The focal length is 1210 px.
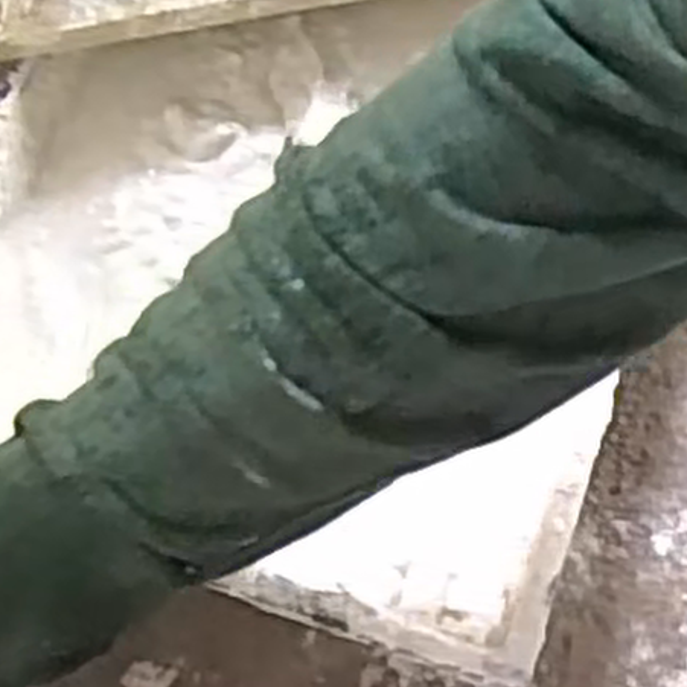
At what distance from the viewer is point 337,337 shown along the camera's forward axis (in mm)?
323

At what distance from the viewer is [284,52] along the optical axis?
0.561 m

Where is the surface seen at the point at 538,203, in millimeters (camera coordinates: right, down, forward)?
(50, -36, 305)

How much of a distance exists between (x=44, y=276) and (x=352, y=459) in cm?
23.4

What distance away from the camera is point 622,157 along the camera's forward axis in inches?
11.41

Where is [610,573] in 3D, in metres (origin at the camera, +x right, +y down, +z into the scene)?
(0.109, 0.092, 0.507)

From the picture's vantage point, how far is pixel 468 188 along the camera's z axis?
0.307 metres

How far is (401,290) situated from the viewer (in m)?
0.316

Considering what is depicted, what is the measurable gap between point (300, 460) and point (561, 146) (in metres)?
0.116

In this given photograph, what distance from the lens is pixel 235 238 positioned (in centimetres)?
34.0

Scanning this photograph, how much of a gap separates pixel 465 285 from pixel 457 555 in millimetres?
187

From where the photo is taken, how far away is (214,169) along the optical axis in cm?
54.1

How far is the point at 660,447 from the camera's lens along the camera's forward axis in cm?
52.5

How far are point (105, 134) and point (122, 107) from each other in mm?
15

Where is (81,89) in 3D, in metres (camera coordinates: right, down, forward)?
(-0.122, -0.119, 0.561)

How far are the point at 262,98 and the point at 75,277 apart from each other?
11.7cm

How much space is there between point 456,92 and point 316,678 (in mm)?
281

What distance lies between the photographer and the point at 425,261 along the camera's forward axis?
31.2cm
